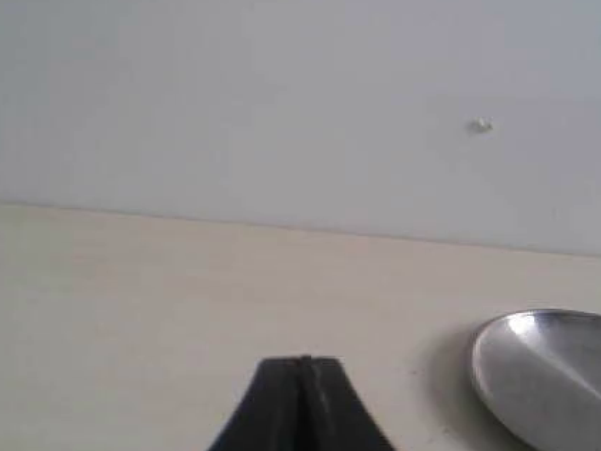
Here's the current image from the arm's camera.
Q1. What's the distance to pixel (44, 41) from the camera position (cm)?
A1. 64.9 centimetres

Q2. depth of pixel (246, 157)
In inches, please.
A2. 27.3 inches

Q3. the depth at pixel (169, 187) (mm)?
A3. 710 millimetres

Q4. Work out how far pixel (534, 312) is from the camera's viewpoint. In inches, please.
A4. 21.9 inches

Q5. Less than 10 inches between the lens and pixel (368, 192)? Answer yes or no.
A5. no

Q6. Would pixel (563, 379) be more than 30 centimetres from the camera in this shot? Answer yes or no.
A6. yes

